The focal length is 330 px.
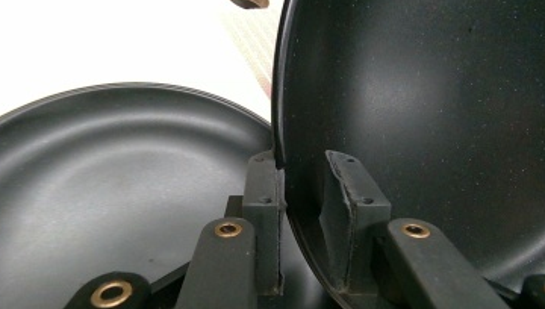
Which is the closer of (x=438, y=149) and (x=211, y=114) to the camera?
(x=438, y=149)

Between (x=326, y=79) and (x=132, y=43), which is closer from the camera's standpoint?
(x=326, y=79)

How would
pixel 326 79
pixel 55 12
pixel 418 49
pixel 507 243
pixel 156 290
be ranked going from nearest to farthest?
pixel 156 290
pixel 326 79
pixel 418 49
pixel 507 243
pixel 55 12

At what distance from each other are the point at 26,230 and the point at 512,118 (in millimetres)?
250

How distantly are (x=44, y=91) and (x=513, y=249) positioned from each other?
0.304m

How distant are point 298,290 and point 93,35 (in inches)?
9.90

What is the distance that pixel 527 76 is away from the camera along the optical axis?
0.531 feet

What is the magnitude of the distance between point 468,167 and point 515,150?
28mm

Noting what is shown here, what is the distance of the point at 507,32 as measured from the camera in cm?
15.2

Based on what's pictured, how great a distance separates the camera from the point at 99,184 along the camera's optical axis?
185 millimetres

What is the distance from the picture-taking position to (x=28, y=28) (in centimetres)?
25.2

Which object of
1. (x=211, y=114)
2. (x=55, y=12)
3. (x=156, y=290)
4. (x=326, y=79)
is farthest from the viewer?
(x=55, y=12)

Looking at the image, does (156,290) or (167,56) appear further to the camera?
(167,56)

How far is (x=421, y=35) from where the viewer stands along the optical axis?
139mm

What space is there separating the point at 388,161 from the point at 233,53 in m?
0.206

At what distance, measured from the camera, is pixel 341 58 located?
123mm

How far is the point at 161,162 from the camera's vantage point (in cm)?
20.4

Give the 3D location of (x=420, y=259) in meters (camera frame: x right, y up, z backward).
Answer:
(0.027, -0.019, -0.060)

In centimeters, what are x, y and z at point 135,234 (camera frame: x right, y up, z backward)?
(-7.6, -4.4, -18.1)

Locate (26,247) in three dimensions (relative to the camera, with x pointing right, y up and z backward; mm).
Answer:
(-121, -46, -158)

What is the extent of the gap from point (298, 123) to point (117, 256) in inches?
5.05

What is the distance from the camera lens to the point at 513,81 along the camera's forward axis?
16.2 centimetres

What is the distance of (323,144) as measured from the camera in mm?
121
